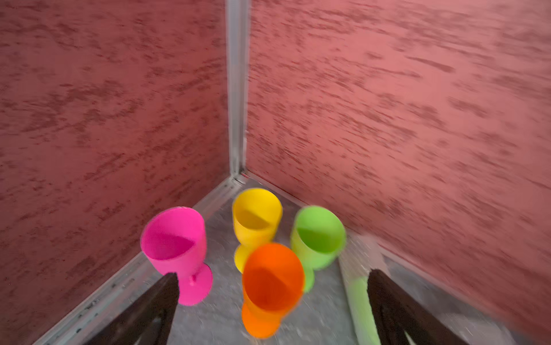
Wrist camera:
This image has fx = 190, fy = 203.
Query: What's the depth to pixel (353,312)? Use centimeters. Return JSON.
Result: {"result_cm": 34.7}
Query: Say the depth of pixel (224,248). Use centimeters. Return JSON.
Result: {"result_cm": 44.1}
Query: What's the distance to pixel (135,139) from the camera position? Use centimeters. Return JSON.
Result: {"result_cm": 33.8}
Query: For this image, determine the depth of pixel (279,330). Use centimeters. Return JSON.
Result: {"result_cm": 34.8}
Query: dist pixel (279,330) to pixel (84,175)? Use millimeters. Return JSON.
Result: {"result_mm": 403}
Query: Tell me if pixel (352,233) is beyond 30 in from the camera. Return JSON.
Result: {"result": false}
